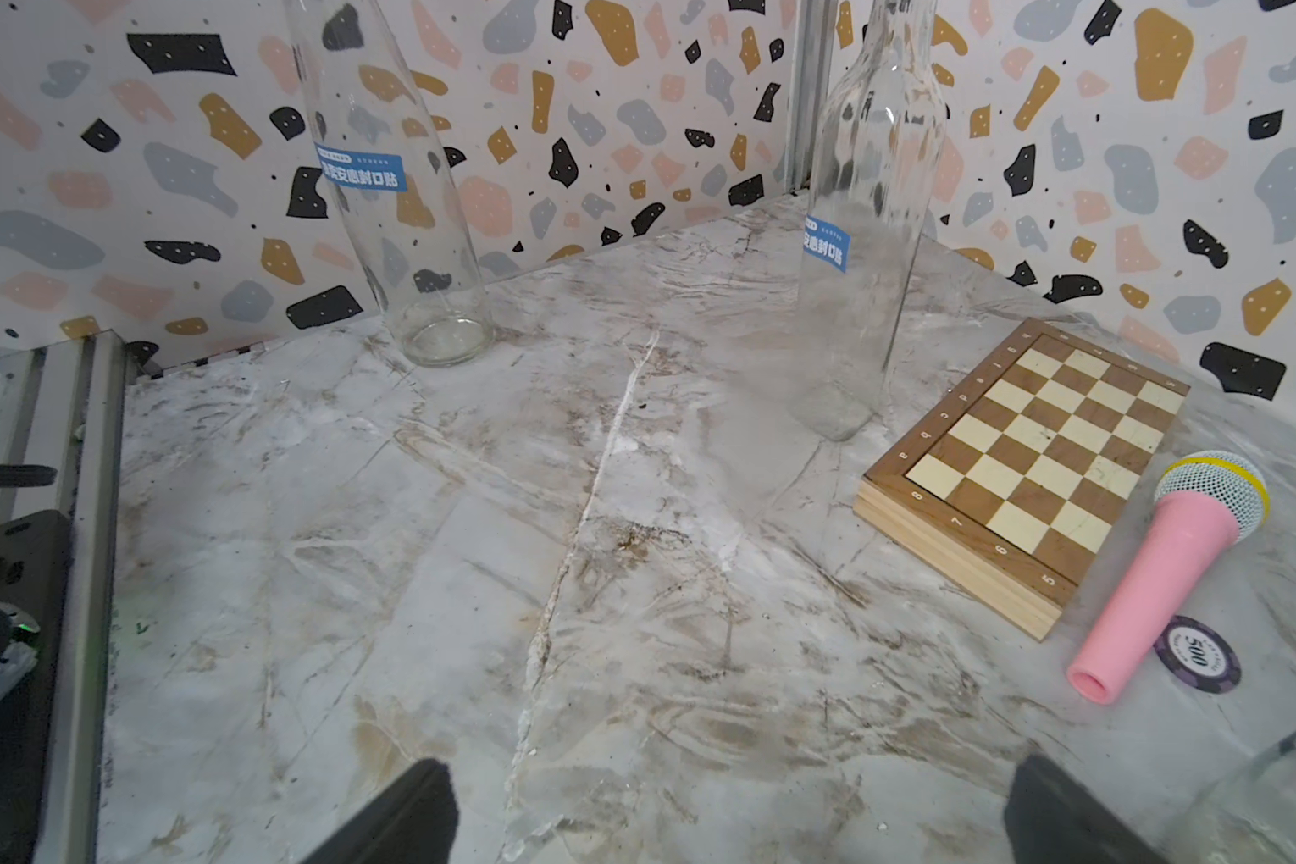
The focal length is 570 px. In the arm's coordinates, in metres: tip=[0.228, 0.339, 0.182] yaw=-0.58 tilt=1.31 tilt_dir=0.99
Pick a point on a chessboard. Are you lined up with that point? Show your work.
Chessboard: pixel (1001, 485)
Going straight down, the gripper lands: below the image
Offset right in the image ≈ 0.156 m
Offset up in the image ≈ 0.205 m
Image right, in the arm's axes = (cos(yaw), sin(yaw)) = (cos(-0.58), sin(-0.58)) = (0.836, -0.548)
Image up, in the arm's axes = (-sin(yaw), cos(yaw)) = (0.548, 0.836)
Move = offset right × image right + offset up × image up = 0.156 × (0.836, -0.548) + 0.205 × (0.548, 0.836) = (0.243, 0.086) m
Goal = tip + move = (0.228, 0.339) + (0.243, 0.086) = (0.471, 0.425) m
Distance to move = √(0.243² + 0.086²) = 0.258 m
Lined up (within 0.02 m)? 0.258 ≥ 0.02, so no
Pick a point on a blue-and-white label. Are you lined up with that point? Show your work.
Blue-and-white label: pixel (374, 172)
Going straight down, the gripper lands: below the image
Offset right in the image ≈ -0.223 m
Offset up in the image ≈ 0.331 m
Image right, in the arm's axes = (cos(yaw), sin(yaw)) = (cos(-0.58), sin(-0.58)) = (0.836, -0.548)
Image up, in the arm's axes = (-sin(yaw), cos(yaw)) = (0.548, 0.836)
Move = offset right × image right + offset up × image up = -0.223 × (0.836, -0.548) + 0.331 × (0.548, 0.836) = (-0.005, 0.399) m
Goal = tip + move = (0.228, 0.339) + (-0.005, 0.399) = (0.223, 0.738) m
Distance to move = √((-0.005)² + 0.399²) = 0.399 m
Lined up (within 0.02 m)? 0.399 ≥ 0.02, so no
